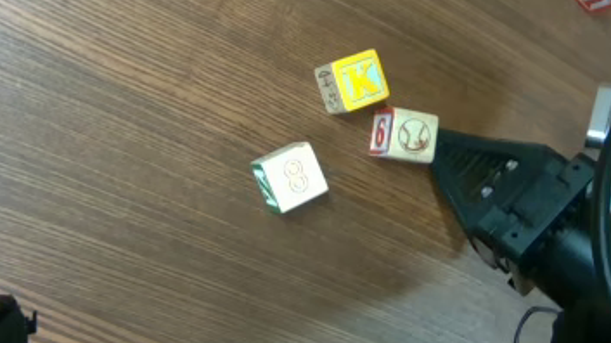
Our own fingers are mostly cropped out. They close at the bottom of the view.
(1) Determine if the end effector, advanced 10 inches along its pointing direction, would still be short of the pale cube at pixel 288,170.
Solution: No
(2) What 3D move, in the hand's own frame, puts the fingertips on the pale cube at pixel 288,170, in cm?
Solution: In the gripper frame, the offset from the fingertips to the pale cube at pixel 288,170 is 0.7 centimetres to the left, 8.3 centimetres down and 19.4 centimetres forward.
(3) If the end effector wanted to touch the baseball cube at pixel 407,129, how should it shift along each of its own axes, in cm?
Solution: Go 6.2 centimetres to the right, 7.4 centimetres down and 22.6 centimetres forward.
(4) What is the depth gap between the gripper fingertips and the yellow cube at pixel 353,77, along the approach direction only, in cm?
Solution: 23.0 centimetres from the fingertips.
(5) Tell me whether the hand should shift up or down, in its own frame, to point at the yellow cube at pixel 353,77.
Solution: For pointing at the yellow cube at pixel 353,77, the required vertical shift in the gripper's own frame is down.
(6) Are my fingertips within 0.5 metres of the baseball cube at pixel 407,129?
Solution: Yes
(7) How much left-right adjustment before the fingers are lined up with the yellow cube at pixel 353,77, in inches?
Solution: Something like 1.2 inches to the right.
